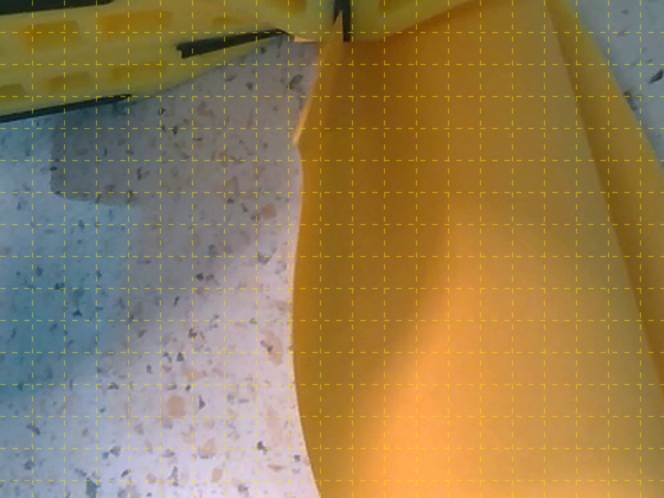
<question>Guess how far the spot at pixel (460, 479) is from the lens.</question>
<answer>81 mm.</answer>
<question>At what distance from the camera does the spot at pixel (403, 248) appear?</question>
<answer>90 mm.</answer>
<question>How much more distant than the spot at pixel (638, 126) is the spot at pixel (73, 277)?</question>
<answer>52 mm.</answer>
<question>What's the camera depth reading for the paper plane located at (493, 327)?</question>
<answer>81 mm.</answer>
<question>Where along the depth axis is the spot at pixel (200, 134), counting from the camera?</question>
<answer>118 mm.</answer>
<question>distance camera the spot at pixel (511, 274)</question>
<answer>81 mm.</answer>
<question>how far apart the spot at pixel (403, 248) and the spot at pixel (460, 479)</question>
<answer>32 mm.</answer>
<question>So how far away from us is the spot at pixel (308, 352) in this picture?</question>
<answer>96 mm.</answer>
